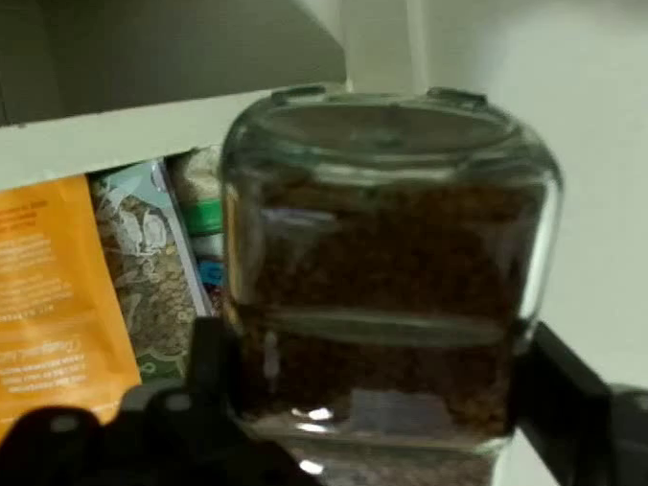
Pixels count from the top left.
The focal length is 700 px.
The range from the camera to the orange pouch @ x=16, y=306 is 10.1 in.
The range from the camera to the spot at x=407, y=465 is 5.4 in.
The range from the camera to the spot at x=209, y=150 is 13.2 in.
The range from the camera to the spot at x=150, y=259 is 12.3 in.
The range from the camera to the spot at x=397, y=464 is 5.4 in.
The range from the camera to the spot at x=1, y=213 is 9.9 in.
